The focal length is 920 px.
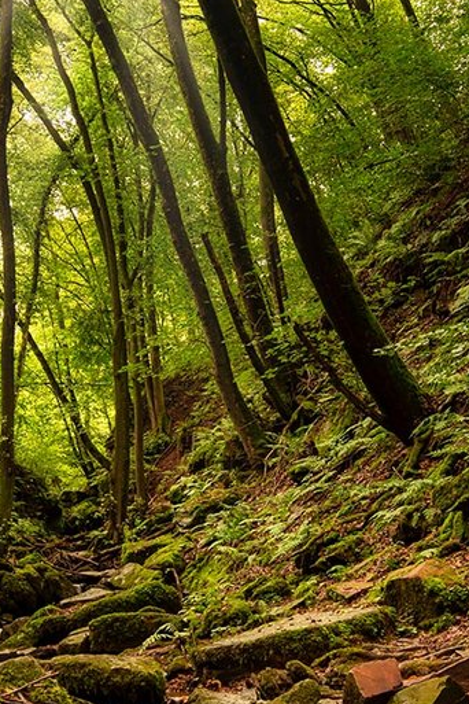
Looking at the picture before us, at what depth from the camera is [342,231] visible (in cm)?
1744

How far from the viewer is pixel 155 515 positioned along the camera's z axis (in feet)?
64.9

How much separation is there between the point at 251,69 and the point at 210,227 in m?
10.4

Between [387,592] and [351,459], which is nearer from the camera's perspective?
[387,592]

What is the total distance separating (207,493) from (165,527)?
3.80 ft

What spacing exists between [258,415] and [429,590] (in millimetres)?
10795

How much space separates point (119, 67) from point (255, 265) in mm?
4432

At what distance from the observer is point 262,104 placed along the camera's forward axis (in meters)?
11.7

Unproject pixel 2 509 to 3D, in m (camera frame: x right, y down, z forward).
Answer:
(-4.40, 2.99, 17.10)

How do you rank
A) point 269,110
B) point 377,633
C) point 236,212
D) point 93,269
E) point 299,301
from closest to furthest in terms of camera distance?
point 377,633
point 269,110
point 236,212
point 299,301
point 93,269

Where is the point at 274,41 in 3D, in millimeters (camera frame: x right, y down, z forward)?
(960, -7494, 23467)

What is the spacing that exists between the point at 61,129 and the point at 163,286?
7716 mm

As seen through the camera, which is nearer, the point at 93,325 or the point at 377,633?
the point at 377,633

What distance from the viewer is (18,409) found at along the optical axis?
32.1m

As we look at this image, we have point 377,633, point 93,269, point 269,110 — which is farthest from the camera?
point 93,269

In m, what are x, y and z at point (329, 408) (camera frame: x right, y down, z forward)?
(1.66, 1.01, 16.24)

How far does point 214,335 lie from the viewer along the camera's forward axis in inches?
666

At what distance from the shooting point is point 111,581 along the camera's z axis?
1590 centimetres

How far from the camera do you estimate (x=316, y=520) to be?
42.5 ft

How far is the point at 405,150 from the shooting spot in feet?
53.5

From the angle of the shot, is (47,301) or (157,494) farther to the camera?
(47,301)

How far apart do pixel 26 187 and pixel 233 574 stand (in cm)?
1858

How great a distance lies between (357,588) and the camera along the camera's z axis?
10.1m
